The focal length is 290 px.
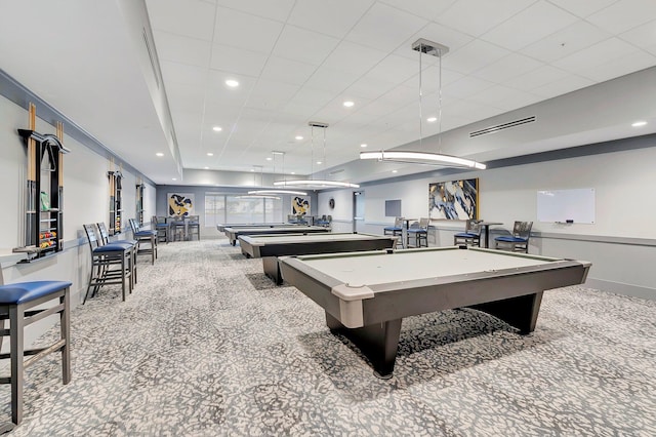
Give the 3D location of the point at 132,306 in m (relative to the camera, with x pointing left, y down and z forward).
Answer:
(2.64, 1.18, 3.92)

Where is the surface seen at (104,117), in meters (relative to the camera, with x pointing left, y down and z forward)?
(2.85, -1.28, 3.69)

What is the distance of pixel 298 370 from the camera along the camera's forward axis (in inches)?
91.8

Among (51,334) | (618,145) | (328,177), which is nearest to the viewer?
(51,334)

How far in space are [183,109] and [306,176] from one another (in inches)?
379

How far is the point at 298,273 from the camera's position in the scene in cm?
253

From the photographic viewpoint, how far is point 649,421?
1789mm

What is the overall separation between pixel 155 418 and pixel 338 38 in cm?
350

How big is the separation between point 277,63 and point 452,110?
10.3 ft

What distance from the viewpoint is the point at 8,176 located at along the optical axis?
2.56m

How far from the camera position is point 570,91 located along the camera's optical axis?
4.22 meters

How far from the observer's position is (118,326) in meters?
3.21

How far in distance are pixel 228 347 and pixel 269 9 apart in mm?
3074

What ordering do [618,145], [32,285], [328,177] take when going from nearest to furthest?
[32,285] < [618,145] < [328,177]

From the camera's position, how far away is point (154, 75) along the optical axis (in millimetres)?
3197

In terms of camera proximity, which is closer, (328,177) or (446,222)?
(446,222)

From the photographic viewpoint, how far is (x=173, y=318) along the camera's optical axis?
3469 millimetres

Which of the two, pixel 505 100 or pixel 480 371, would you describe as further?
pixel 505 100

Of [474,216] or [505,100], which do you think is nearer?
[505,100]

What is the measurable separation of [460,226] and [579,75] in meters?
4.44

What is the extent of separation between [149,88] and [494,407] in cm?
394

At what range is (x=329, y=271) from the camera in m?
2.64

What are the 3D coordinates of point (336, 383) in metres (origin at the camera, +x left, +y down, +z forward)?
(-0.07, 1.23, 2.17)
